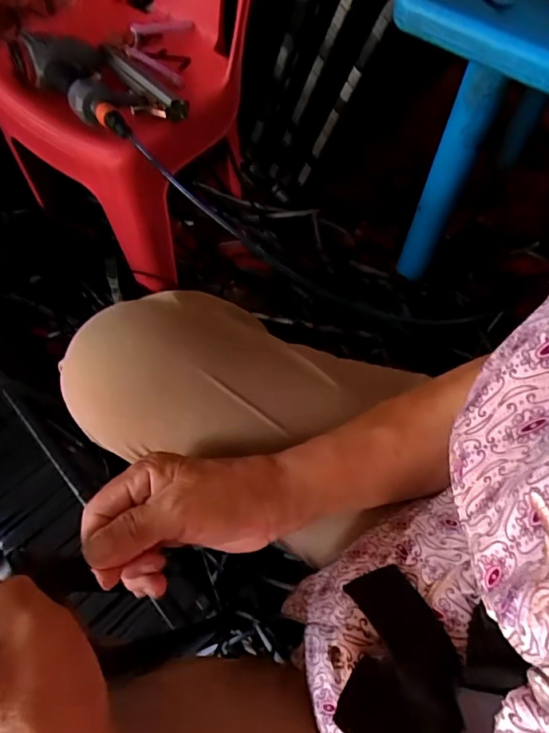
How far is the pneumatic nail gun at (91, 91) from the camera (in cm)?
69.6
